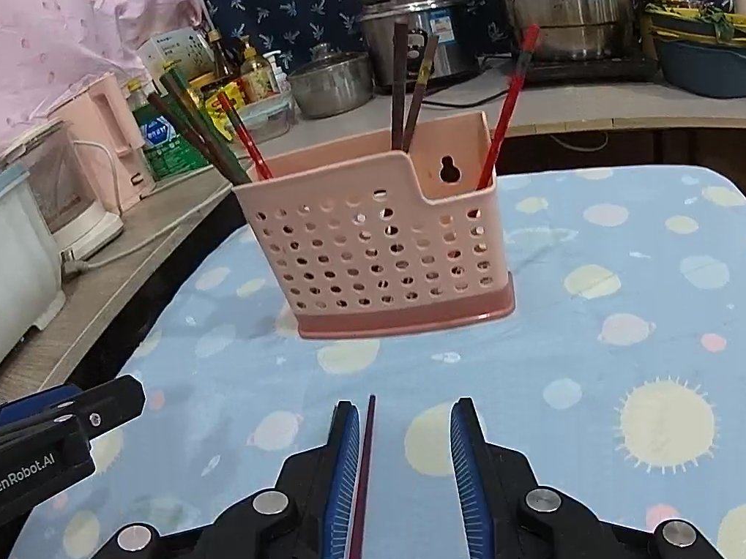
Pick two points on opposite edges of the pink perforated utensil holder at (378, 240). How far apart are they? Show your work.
Physical size ≈ 15.9 cm
Edge pixels: (356, 135), (396, 333)
Size in pixels = √((396 - 356)² + (333 - 135)²) = 202 px
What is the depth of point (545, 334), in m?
0.317
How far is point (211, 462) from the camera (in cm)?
29.8
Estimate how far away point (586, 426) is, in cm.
24.9
